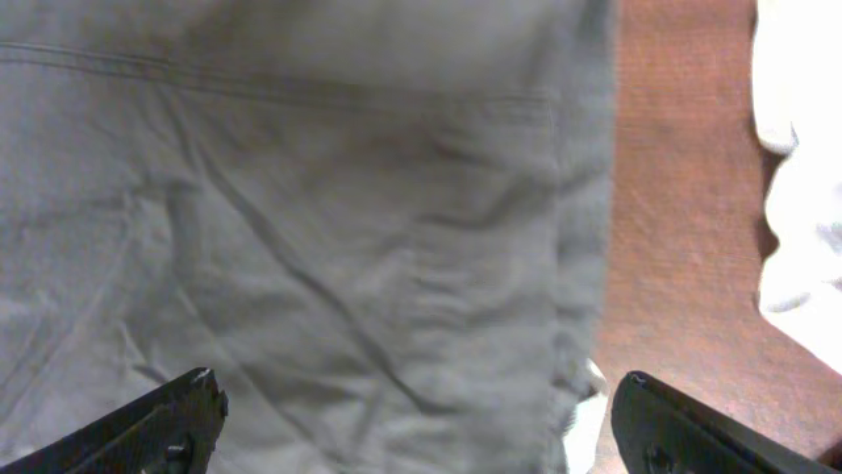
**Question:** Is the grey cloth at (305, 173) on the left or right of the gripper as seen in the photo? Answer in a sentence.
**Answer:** Relative to the gripper, the grey cloth is on the left.

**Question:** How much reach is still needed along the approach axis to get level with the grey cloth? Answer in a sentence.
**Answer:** For the fingertips to be even with the grey cloth, the arm must advance 13.3 cm.

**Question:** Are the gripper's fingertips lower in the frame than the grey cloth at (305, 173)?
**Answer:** Yes.

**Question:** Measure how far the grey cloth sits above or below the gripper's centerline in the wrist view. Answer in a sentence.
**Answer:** Looking through the wrist camera, the vertical separation between the gripper's forward line and the grey cloth is 1.1 cm up.

